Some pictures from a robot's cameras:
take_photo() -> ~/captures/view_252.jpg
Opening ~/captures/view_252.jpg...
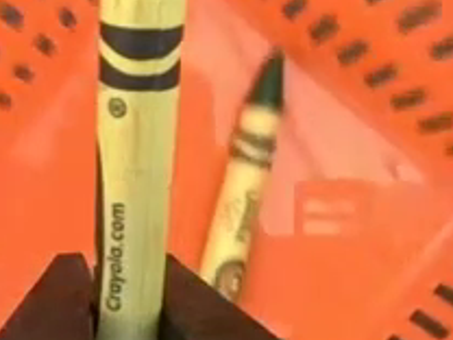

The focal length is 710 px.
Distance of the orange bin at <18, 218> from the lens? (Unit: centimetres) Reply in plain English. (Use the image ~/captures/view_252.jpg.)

From the lens, the orange bin at <18, 218> is about 15.3 centimeters away.

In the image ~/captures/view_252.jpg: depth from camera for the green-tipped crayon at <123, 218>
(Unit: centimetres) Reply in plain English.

The camera is separated from the green-tipped crayon at <123, 218> by 8.2 centimeters.

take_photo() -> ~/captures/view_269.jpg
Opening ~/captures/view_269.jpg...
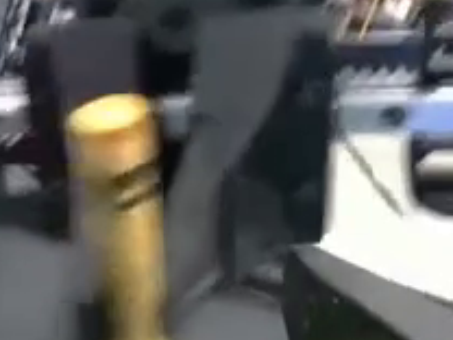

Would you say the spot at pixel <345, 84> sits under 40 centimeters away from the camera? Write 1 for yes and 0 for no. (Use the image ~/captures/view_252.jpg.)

1

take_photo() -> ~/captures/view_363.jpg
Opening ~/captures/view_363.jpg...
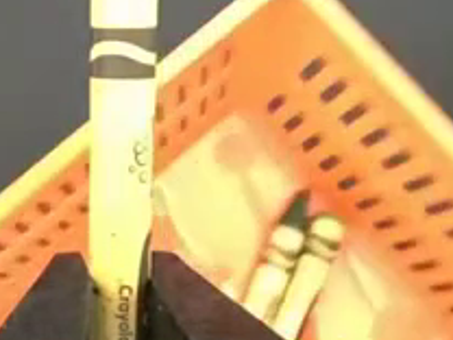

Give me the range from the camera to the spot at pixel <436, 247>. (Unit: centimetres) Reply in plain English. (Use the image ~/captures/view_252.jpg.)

In camera coordinates, the spot at pixel <436, 247> has a depth of 16.4 centimeters.

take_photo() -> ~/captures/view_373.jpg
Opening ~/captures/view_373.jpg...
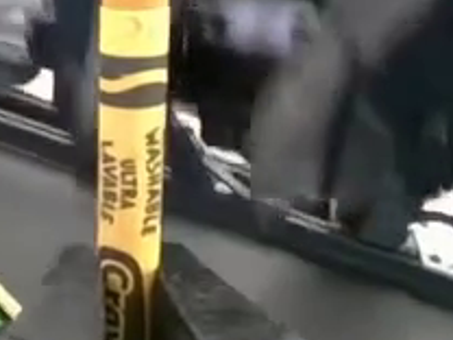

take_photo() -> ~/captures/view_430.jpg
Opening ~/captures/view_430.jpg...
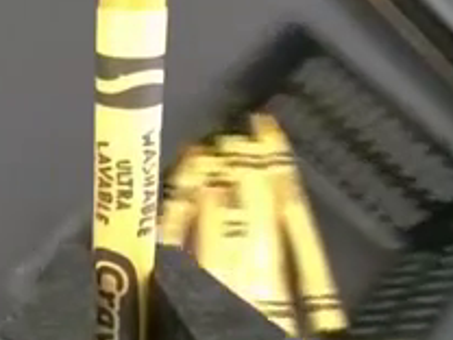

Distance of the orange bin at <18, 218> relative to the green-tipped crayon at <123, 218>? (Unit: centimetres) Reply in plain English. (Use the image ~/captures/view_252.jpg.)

Between the green-tipped crayon at <123, 218> and the orange bin at <18, 218>, the distance is 7.9 centimeters.

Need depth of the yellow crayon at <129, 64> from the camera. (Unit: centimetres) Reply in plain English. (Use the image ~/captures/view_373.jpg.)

The estimated depth of the yellow crayon at <129, 64> from the camera is 8.9 centimeters.

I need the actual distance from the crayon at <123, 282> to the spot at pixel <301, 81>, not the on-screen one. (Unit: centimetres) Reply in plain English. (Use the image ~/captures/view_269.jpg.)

The straight-line distance between the crayon at <123, 282> and the spot at pixel <301, 81> is 6.7 centimeters.

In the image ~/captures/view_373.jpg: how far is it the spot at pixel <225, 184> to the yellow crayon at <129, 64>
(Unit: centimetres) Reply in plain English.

A string stretched from the spot at pixel <225, 184> to the yellow crayon at <129, 64> would measure 47.9 centimeters.

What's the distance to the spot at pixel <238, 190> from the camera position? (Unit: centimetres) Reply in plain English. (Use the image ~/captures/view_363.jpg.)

From the look of it, the spot at pixel <238, 190> is 20.8 centimeters from the camera.

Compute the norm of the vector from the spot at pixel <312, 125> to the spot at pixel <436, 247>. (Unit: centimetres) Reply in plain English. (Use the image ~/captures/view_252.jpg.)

Between the spot at pixel <312, 125> and the spot at pixel <436, 247>, the distance is 3.7 centimeters.

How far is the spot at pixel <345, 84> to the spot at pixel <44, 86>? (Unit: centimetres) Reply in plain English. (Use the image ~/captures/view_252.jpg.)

Measured point to point, the spot at pixel <345, 84> and the spot at pixel <44, 86> are 6.3 centimeters apart.

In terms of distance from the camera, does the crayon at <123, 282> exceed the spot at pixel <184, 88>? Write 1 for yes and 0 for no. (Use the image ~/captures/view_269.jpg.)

0

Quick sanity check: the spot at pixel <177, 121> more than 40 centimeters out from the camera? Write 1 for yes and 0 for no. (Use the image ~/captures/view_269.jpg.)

0

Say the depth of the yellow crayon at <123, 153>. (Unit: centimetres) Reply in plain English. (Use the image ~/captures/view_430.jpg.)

The yellow crayon at <123, 153> lies at roughly 9.2 centimeters from the camera.

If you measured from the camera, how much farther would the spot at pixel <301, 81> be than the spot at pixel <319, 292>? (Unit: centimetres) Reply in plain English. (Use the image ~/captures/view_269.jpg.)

Depth-wise, the spot at pixel <301, 81> exceeds the spot at pixel <319, 292> by 6.1 centimeters.

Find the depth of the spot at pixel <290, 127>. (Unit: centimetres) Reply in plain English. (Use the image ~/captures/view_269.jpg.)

From where the picture was taken, the spot at pixel <290, 127> is about 16.3 centimeters away.

